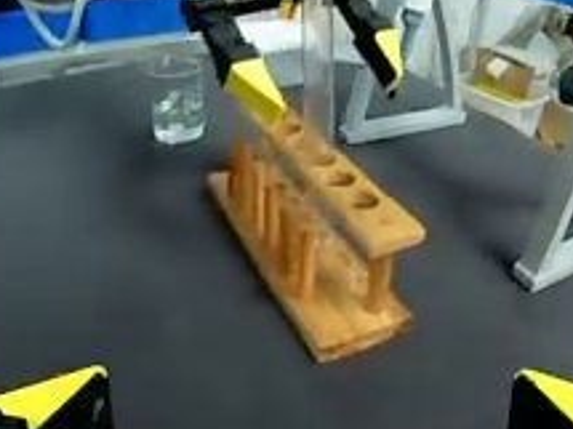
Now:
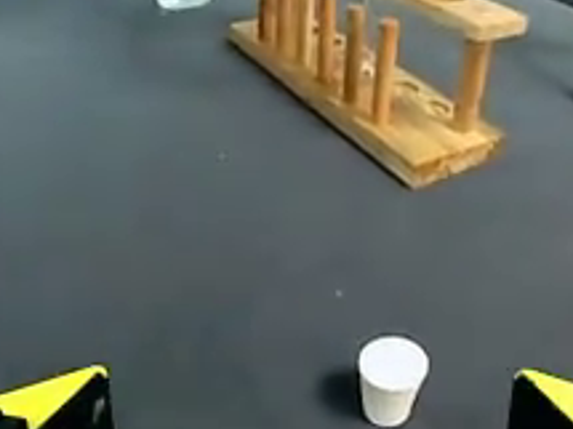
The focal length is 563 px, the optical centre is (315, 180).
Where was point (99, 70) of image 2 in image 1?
[94, 210]
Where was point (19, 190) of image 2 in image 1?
[18, 328]
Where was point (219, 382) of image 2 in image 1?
out of view
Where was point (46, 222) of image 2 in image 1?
[35, 362]
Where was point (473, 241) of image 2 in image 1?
[355, 416]
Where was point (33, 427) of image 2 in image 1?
on the gripper
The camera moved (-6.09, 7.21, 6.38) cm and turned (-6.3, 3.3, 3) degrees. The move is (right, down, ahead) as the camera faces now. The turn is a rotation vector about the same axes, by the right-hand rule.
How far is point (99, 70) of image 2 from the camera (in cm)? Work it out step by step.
Same point in image 1: (94, 210)
Lens distortion: too large to triangulate
Depth ~ 41.1 cm
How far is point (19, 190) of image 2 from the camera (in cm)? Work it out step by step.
Same point in image 1: (18, 328)
Lens distortion: too large to triangulate
Depth ~ 27.9 cm
